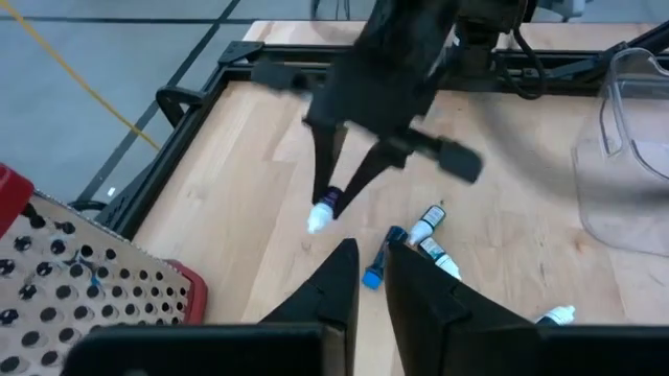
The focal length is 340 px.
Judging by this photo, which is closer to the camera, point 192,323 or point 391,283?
point 391,283

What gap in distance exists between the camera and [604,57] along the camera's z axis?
403mm

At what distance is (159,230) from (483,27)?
450 mm

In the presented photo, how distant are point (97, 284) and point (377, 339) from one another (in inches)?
8.43

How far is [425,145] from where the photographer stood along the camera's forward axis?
242 mm

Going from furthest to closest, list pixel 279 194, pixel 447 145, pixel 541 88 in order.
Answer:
1. pixel 541 88
2. pixel 279 194
3. pixel 447 145

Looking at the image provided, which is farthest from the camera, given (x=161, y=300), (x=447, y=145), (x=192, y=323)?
(x=192, y=323)

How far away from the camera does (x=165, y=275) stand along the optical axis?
10.70 inches

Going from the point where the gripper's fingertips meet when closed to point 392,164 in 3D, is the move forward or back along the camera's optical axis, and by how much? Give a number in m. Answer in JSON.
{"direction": "forward", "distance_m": 0.139}

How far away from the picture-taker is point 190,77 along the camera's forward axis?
205.2 cm

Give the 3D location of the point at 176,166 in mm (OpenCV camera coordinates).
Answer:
(-209, -33, 437)

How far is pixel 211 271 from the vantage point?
0.348 m

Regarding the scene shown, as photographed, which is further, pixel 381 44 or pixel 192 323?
pixel 192 323

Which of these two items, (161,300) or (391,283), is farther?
(161,300)

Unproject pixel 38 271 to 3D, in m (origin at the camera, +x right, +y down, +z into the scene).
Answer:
(-0.157, 0.042, 0.176)

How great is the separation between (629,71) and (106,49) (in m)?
2.935

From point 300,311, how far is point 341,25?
613 millimetres

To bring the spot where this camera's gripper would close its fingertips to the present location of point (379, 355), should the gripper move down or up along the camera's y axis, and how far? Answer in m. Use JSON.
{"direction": "down", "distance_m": 0.119}

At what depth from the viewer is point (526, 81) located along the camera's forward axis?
1.450 feet

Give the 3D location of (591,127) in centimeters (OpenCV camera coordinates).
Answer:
(30.5, -7.7, 40.3)

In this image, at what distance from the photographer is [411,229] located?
351 millimetres

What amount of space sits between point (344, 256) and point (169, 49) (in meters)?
2.663

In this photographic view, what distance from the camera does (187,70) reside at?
210.3 centimetres

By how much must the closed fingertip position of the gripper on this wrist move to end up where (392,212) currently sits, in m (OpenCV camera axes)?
(0.049, 0.003, 0.255)

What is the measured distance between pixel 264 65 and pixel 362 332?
0.772 ft

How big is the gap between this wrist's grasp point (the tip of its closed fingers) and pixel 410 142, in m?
0.148

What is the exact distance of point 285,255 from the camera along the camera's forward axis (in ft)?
1.143
